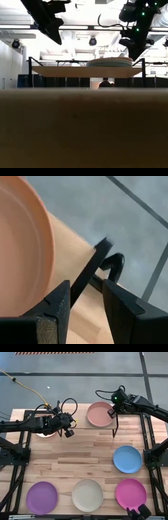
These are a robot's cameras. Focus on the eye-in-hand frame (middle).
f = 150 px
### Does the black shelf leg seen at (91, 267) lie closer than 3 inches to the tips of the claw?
yes

